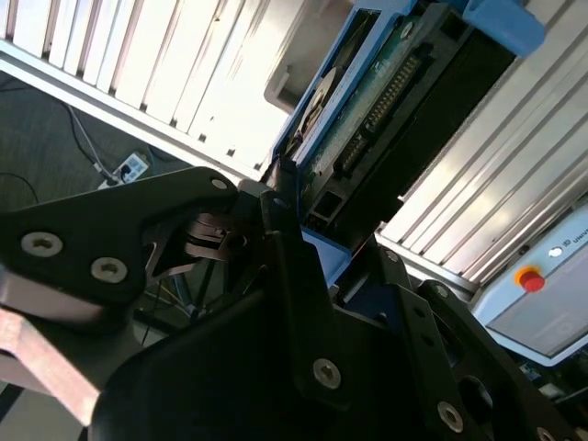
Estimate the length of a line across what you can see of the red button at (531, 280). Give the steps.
Real span ≈ 2.9 cm
Edges: (525, 273), (539, 289)
Span in the image = √((539 - 525)² + (289 - 273)²) = 21 px
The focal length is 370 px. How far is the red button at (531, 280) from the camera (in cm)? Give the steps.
Depth = focal length · real span / span in the image = 370 · 2.9 / 21 = 51.1 cm
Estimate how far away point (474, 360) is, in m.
0.10
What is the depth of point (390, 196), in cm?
12.8
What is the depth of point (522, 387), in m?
0.10
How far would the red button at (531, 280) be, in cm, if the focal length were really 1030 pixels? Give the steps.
Depth = focal length · real span / span in the image = 1030 · 2.9 / 21 = 142.2 cm
